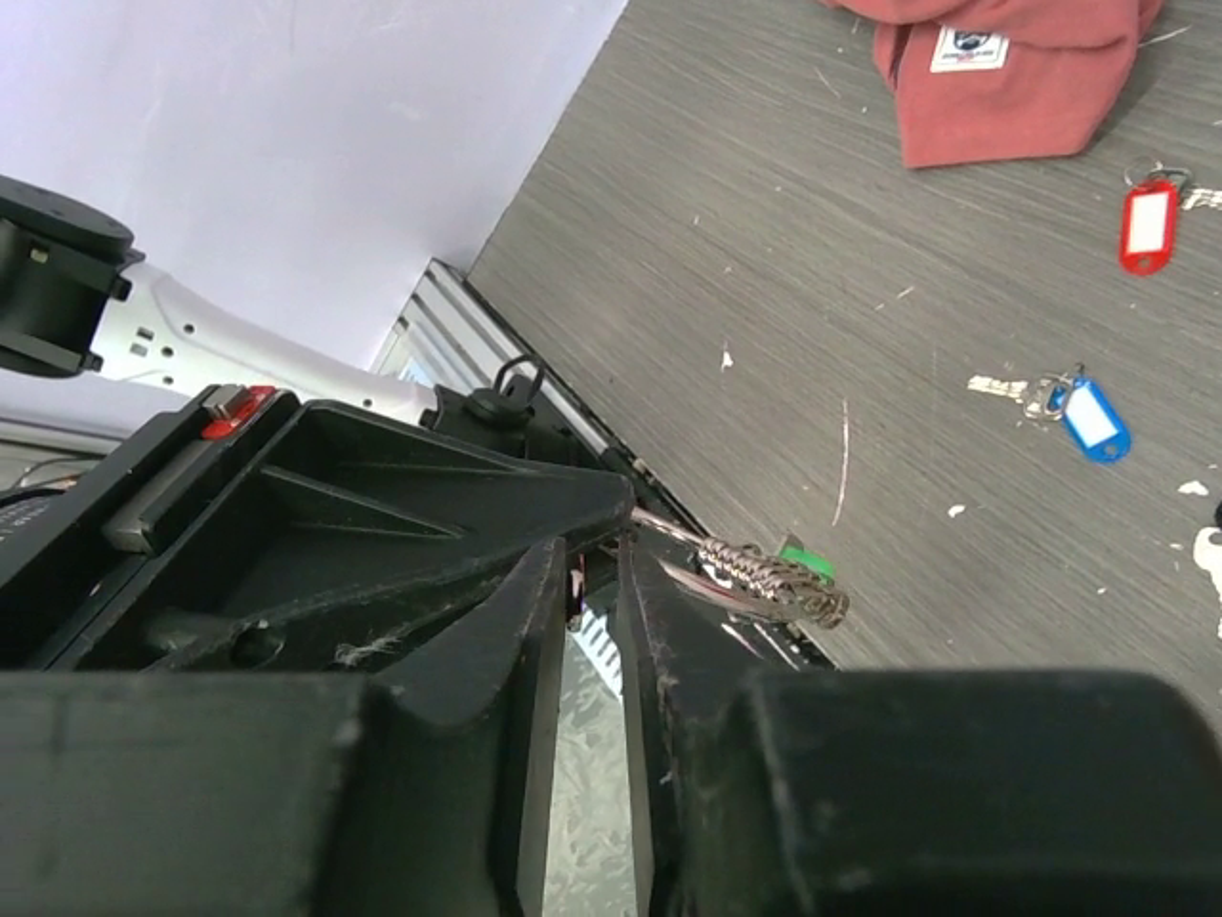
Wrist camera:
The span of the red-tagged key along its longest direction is 4.9 cm.
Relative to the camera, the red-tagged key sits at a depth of 37.7 cm.
